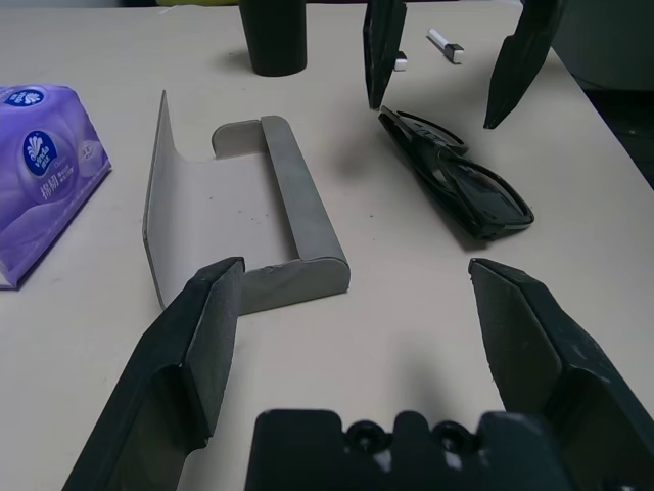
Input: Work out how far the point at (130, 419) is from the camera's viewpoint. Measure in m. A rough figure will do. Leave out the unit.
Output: 0.07
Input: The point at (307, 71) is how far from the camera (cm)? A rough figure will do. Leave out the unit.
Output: 45
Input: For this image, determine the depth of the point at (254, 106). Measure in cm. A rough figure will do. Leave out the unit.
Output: 38
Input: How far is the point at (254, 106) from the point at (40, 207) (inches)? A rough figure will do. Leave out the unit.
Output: 8
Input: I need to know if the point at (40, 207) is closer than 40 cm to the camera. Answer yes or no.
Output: Yes
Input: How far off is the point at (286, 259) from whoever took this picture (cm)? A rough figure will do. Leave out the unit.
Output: 21
